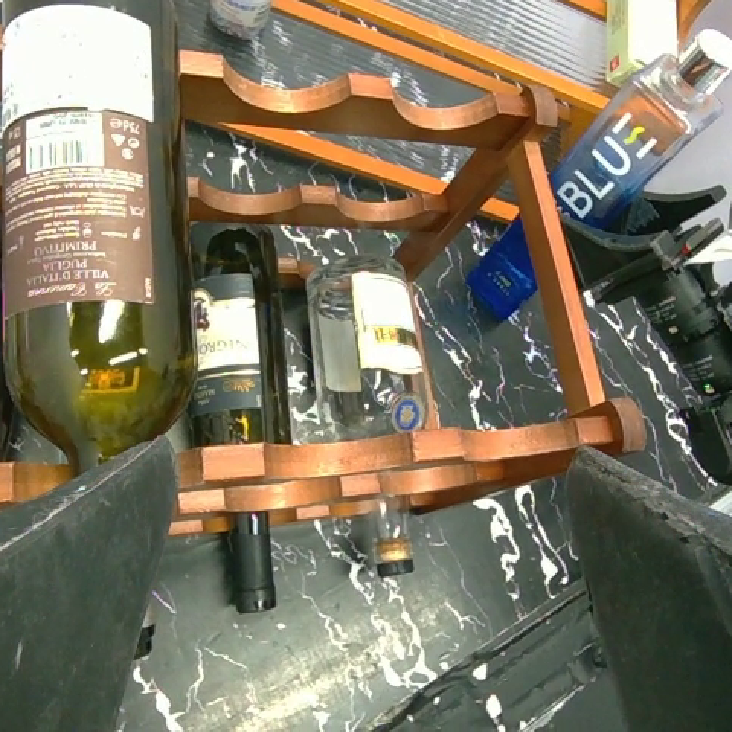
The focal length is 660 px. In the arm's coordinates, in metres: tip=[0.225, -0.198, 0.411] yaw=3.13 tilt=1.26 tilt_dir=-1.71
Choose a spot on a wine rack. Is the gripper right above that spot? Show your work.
Wine rack: pixel (301, 476)
Going straight down, the gripper lands at: (176, 568)
Error right in the image ≈ 0.028 m
Error up in the image ≈ 0.026 m
Image right, in the arm's axes = (cos(yaw), sin(yaw)) = (cos(3.13), sin(3.13)) = (-1.000, 0.012)
Image up, in the arm's axes = (-sin(yaw), cos(yaw)) = (-0.012, -1.000)
Move = error right × image right + error up × image up = 0.028 × (-1.000, 0.012) + 0.026 × (-0.012, -1.000) = (-0.028, -0.026) m
New position = tip + move = (0.225, -0.198) + (-0.028, -0.026) = (0.197, -0.224) m
Length of the move = √((-0.028)² + (-0.026)²) = 0.038 m
Lined up (within 0.02 m)? 0.038 ≥ 0.02, so no
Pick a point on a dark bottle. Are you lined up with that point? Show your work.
Dark bottle: pixel (95, 182)
Going straight down, the gripper lands at: (176, 568)
Error right in the image ≈ -0.074 m
Error up in the image ≈ 0.119 m
Image right, in the arm's axes = (cos(yaw), sin(yaw)) = (cos(3.13), sin(3.13)) = (-1.000, 0.012)
Image up, in the arm's axes = (-sin(yaw), cos(yaw)) = (-0.012, -1.000)
Move = error right × image right + error up × image up = -0.074 × (-1.000, 0.012) + 0.119 × (-0.012, -1.000) = (0.073, -0.120) m
New position = tip + move = (0.225, -0.198) + (0.073, -0.120) = (0.298, -0.318) m
Length of the move = √(0.073² + (-0.120)²) = 0.140 m
Lined up (within 0.02 m)? 0.140 ≥ 0.02, so no
